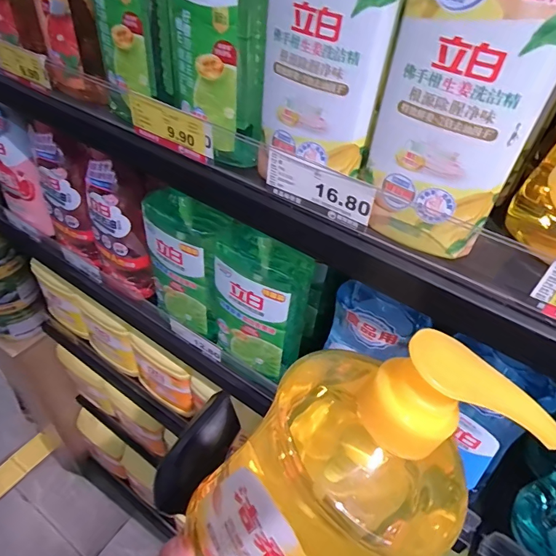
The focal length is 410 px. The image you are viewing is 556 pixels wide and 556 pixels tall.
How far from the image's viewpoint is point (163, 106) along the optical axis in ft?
1.182

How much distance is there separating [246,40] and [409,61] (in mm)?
122

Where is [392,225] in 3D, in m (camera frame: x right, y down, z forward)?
(0.085, -0.039, 0.307)

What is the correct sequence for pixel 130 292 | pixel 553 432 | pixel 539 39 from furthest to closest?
pixel 130 292, pixel 539 39, pixel 553 432

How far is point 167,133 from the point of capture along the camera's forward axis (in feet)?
1.228

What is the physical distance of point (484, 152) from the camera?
0.249 metres

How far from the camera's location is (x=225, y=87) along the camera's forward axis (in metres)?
0.330

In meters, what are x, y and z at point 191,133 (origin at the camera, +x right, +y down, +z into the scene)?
(-0.076, -0.127, 0.364)

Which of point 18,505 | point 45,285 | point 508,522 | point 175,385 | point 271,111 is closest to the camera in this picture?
point 271,111

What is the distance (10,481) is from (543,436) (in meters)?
1.809

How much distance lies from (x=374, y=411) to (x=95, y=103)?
44.0 cm

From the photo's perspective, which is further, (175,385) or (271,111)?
(175,385)

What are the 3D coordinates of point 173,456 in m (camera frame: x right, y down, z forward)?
(-0.083, 0.142, 0.330)

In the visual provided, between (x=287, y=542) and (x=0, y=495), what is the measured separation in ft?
5.527

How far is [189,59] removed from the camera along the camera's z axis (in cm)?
33.1

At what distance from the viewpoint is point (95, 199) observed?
54.8 cm

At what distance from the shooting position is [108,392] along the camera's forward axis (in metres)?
1.013

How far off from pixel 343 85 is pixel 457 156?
0.088 m

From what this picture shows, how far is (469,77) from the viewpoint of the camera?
0.753ft

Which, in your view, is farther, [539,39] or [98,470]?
[98,470]

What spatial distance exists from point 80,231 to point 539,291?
60.6cm

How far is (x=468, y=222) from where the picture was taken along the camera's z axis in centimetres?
28.1

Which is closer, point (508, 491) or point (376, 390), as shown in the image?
point (376, 390)
